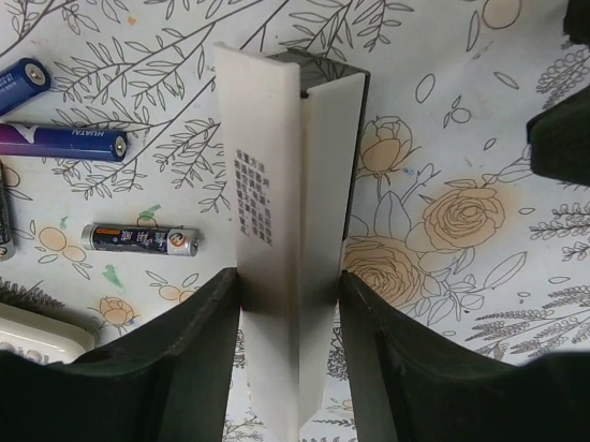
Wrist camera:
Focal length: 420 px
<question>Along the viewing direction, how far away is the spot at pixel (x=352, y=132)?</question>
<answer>~10.5 centimeters</answer>
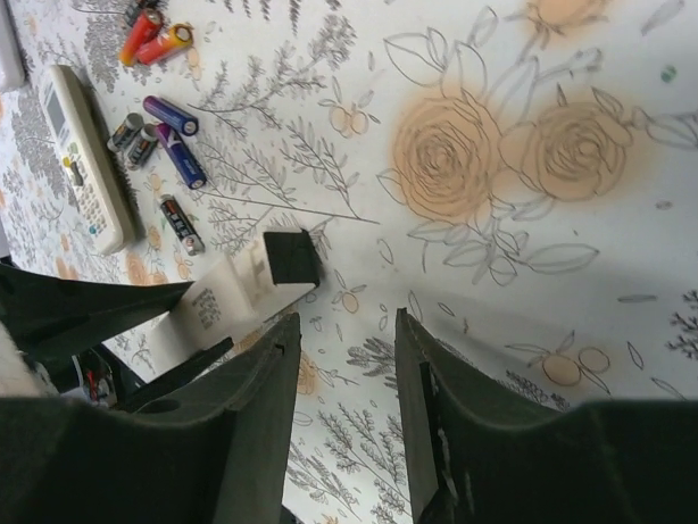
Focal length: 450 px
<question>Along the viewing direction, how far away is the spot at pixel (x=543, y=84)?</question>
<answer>~12.2 centimeters</answer>
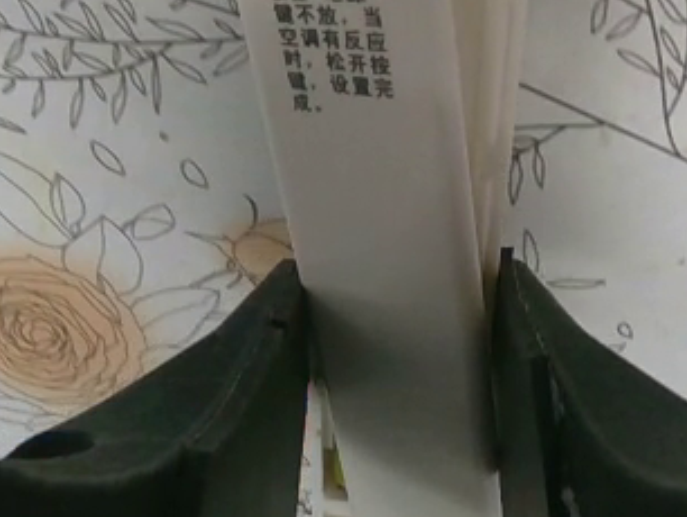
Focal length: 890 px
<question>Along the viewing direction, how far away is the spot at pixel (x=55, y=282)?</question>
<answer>~17.7 centimeters</answer>
